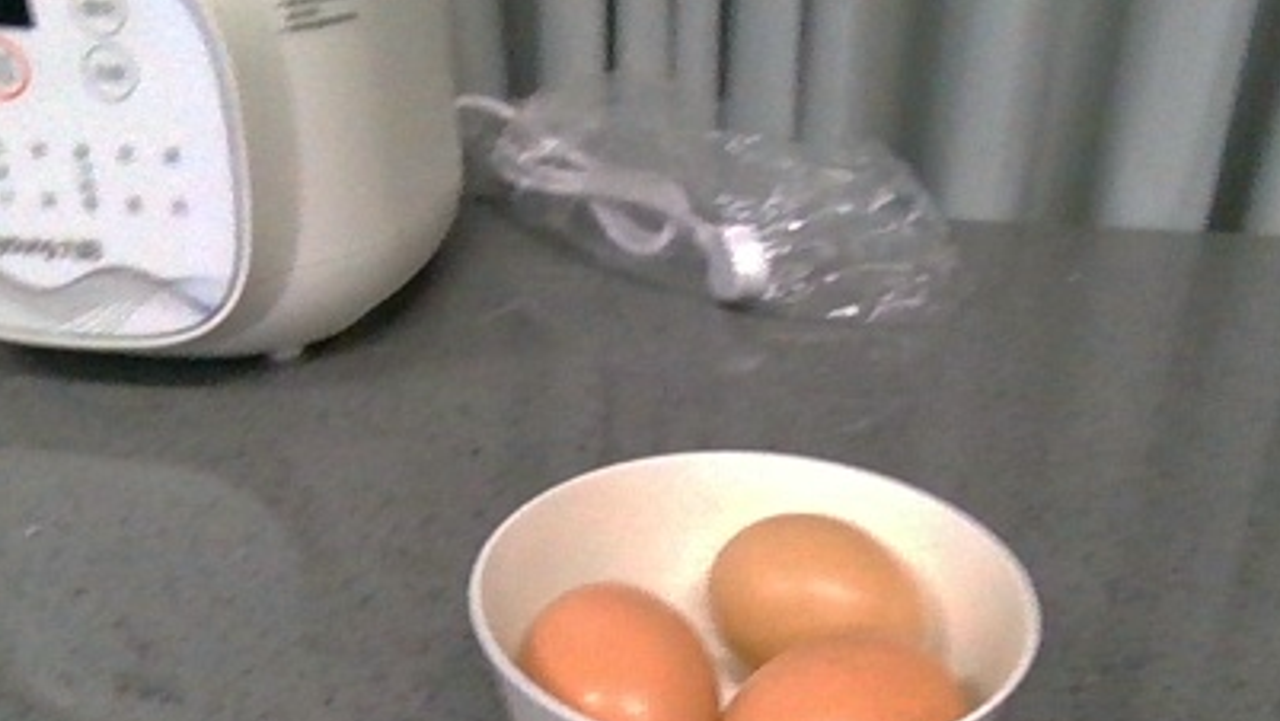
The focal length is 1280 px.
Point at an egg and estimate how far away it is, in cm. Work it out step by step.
Pixel: (611, 649)
Endpoints: (537, 617), (717, 699)
Span in the image = √((717 − 537)² + (699 − 617)²) = 198 px
Real span ≈ 4.3 cm
Depth = focal length × real span / span in the image = 1280 × 4.3 / 198 = 27.8 cm
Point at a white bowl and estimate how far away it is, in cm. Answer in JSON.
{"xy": [646, 521], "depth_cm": 31.5}
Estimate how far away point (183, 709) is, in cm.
30.6
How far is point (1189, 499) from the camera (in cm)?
40.6
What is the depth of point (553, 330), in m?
0.522
